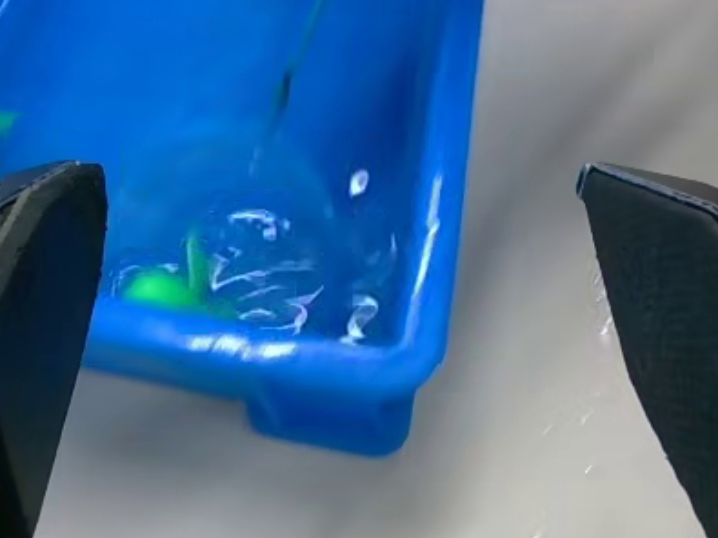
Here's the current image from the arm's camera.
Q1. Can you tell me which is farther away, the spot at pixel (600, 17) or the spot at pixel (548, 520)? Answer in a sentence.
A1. The spot at pixel (600, 17) is the more distant one.

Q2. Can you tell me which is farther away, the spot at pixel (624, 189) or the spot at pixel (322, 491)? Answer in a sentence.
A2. The spot at pixel (322, 491) is the more distant one.

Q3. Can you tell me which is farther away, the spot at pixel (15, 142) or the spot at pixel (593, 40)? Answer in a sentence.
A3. The spot at pixel (593, 40) is the more distant one.

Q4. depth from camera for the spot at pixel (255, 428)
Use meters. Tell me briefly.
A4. 0.195 m or so.

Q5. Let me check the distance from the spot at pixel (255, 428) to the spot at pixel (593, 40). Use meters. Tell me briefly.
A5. Best guess: 0.194 m.

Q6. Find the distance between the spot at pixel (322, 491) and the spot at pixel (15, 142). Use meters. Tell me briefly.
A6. roughly 0.153 m

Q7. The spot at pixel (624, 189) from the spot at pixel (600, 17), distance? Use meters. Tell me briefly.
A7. About 0.218 m.

